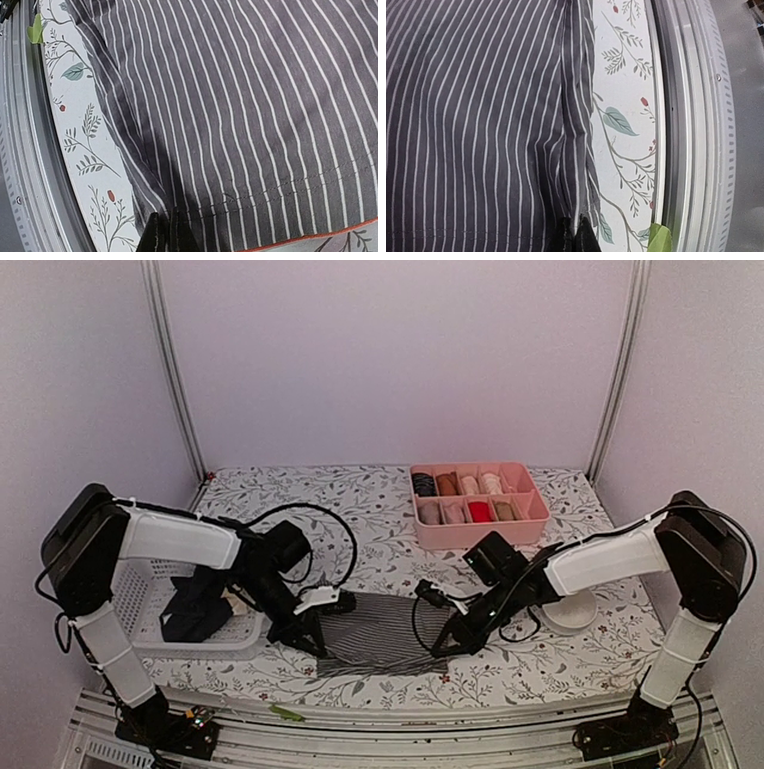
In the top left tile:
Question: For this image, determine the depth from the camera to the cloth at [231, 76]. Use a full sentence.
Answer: The camera's distance to the cloth at [231, 76] comes out to 10.7 cm.

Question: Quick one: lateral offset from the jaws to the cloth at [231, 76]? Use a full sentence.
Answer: The lateral shift required before the jaws line up with the cloth at [231, 76] is 3.1 cm right.

